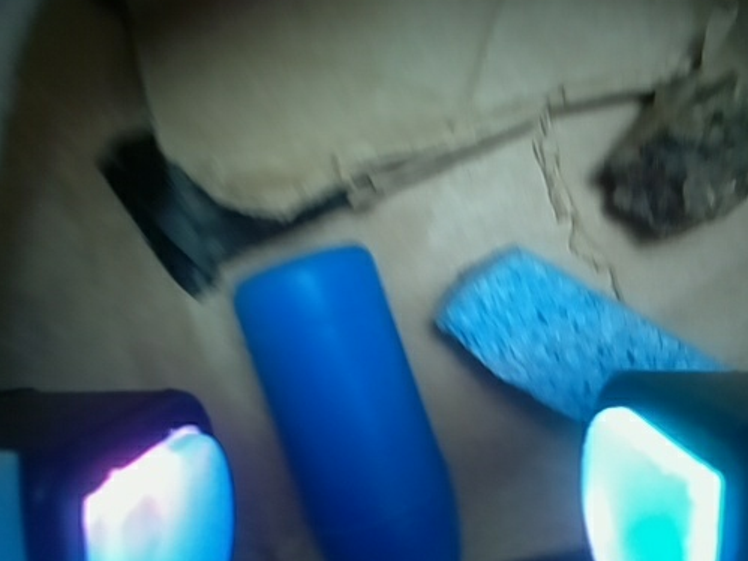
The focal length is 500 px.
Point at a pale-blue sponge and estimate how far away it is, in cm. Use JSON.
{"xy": [553, 338], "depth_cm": 10.7}
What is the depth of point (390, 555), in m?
0.101
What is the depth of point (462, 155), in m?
0.128
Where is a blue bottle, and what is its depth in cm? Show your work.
Location: (363, 452)
Edge pixels: (288, 459), (424, 411)
Apparent span = sqrt((424 - 288)**2 + (459 - 411)**2) = 144 px
Actual span ~ 3.2 cm
Distance from the camera = focal length * actual span / apparent span = 500 * 3.2 / 144 = 11.1 cm
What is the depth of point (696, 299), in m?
0.122
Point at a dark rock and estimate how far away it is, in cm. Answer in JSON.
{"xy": [699, 150], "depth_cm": 10.2}
